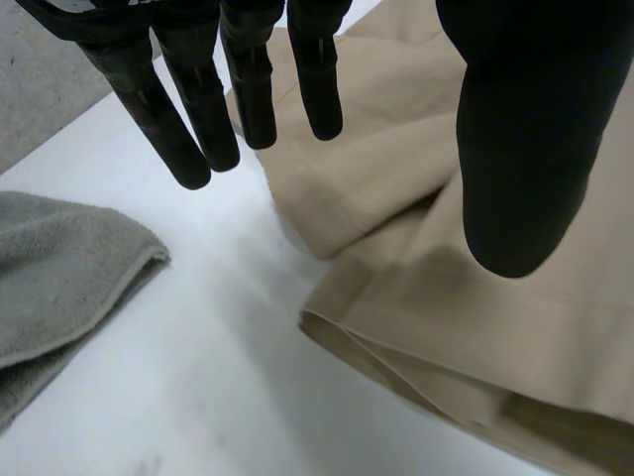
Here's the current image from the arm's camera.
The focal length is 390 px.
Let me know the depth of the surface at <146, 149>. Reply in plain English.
The distance between the camera and the surface at <146, 149> comes out to 45.2 centimeters.

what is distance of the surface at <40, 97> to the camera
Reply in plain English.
In camera coordinates, the surface at <40, 97> has a depth of 57.0 centimeters.

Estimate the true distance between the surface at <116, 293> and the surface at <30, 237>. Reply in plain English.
A string stretched from the surface at <116, 293> to the surface at <30, 237> would measure 11.6 centimeters.

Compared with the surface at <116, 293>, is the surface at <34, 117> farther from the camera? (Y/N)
Y

